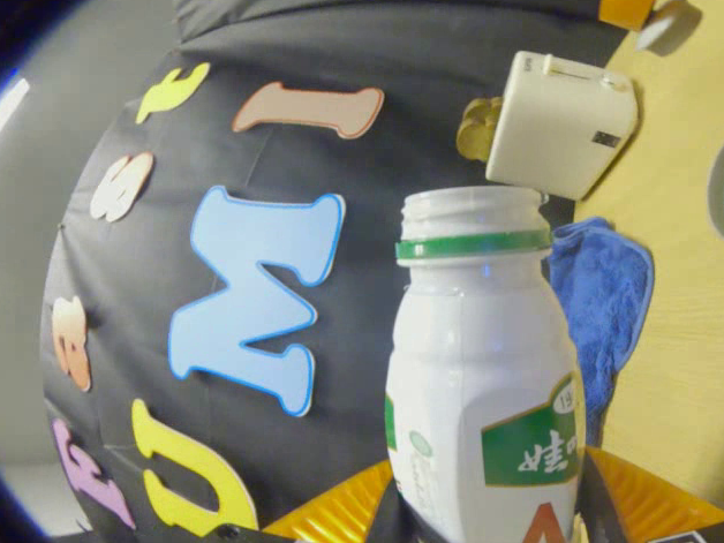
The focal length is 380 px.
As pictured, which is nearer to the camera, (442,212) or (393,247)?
(442,212)

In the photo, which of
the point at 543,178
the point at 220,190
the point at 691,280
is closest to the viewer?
the point at 691,280

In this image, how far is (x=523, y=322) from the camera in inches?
2.98

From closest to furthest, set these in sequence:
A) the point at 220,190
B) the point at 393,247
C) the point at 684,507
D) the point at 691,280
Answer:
the point at 684,507, the point at 691,280, the point at 393,247, the point at 220,190

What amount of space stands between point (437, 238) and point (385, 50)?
2.698 feet

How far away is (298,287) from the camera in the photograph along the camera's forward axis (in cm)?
59.1

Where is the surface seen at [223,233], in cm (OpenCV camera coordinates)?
(-26.8, -8.1, 66.2)

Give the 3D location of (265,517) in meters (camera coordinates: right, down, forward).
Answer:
(-0.228, 0.486, 0.525)

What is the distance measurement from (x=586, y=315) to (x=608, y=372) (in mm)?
94

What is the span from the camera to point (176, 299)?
663mm

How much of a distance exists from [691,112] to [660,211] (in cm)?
12.6

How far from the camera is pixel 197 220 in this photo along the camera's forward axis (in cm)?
69.2

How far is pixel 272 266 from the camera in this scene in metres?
0.613

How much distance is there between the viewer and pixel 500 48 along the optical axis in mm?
622

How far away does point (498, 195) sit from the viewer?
79 millimetres

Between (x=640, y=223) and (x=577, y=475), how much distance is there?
13.85 inches

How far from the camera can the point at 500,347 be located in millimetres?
75

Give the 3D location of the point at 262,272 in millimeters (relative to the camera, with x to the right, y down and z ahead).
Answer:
(-172, 0, 616)

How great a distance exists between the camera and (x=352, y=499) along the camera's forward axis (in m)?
0.095

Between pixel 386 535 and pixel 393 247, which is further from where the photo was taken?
pixel 393 247

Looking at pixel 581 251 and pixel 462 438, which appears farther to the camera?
pixel 581 251

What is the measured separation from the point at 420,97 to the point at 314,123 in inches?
8.26

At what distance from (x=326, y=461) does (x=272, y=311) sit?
28.1 centimetres
